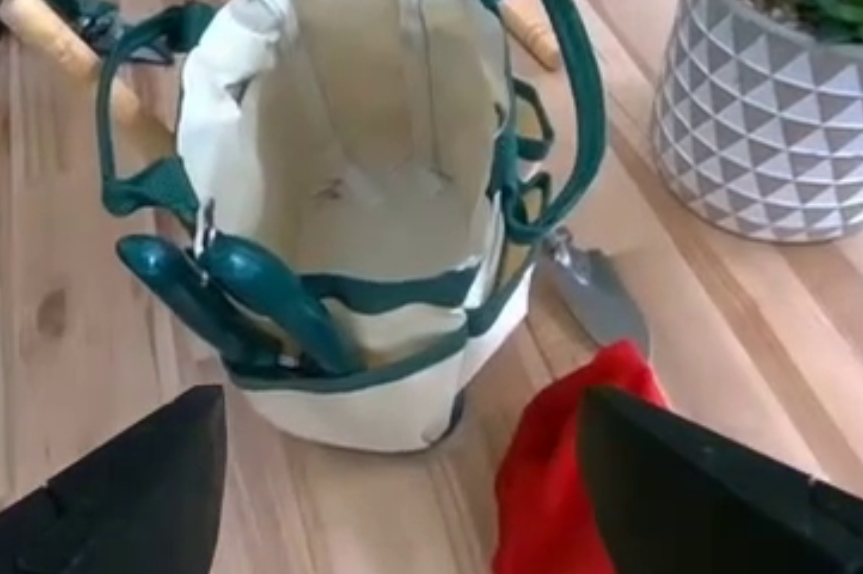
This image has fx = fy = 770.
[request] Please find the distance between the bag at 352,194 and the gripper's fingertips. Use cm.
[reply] Approximately 34.3 cm.
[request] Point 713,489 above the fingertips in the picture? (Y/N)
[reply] N.
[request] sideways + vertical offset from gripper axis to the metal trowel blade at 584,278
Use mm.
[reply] 111 mm right, 82 mm down.
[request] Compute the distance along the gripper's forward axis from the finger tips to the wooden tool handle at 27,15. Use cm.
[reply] Approximately 21.8 cm.
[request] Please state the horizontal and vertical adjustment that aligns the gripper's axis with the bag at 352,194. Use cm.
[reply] 0.6 cm left, 5.5 cm down.
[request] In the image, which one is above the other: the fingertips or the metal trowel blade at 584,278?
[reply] The metal trowel blade at 584,278.
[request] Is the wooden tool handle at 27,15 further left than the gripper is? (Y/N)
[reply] Y.
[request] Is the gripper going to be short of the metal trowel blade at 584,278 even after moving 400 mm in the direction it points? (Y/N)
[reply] N.
